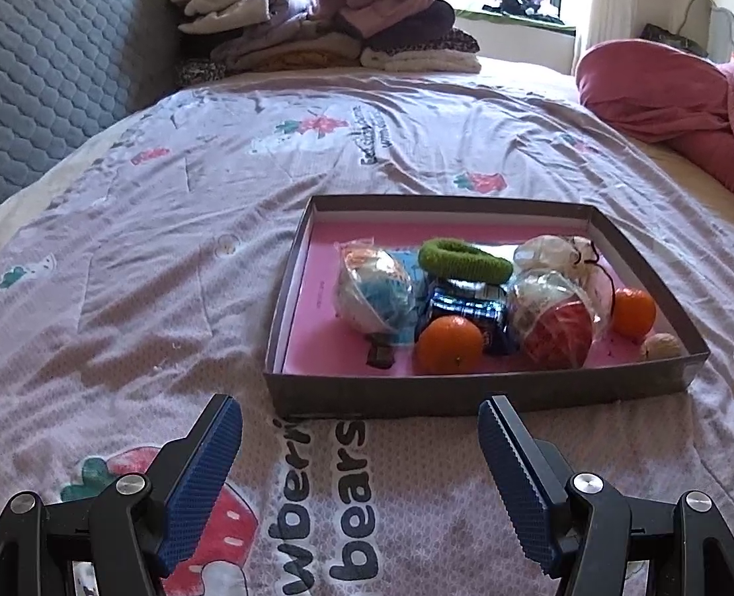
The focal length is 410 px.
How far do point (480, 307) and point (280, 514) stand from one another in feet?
0.565

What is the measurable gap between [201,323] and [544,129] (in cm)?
64.9

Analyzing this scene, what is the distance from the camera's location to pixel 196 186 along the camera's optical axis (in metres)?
0.460

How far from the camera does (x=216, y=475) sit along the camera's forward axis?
0.300 feet

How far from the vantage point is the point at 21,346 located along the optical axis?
24.2cm

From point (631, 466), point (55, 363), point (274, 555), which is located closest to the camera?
point (274, 555)

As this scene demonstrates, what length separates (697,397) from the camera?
221 millimetres

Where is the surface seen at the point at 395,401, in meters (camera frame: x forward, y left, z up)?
(0.222, -0.016, -0.057)

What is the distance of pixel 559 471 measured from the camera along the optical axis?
7.9 cm

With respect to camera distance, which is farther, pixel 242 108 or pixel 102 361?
pixel 242 108

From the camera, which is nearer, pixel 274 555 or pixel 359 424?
pixel 274 555

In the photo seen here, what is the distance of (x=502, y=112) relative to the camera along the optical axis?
2.297 feet

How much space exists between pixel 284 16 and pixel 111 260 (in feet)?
3.682

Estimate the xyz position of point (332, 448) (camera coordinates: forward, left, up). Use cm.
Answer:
(21.2, 1.9, -8.2)

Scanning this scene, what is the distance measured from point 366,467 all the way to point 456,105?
719 mm

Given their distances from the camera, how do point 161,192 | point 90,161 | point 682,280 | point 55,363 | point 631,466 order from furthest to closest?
point 90,161 → point 161,192 → point 682,280 → point 55,363 → point 631,466

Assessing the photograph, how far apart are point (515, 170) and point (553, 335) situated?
14.53 inches

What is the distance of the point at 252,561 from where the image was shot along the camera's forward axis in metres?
0.156

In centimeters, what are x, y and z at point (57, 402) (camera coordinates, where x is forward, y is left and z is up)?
(21.6, 21.4, -7.3)

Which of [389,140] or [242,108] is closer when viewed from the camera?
[389,140]

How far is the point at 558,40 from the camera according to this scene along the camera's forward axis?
2317 millimetres

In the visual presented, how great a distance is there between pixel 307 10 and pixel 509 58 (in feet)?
6.344

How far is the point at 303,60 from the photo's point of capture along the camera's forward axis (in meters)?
1.121
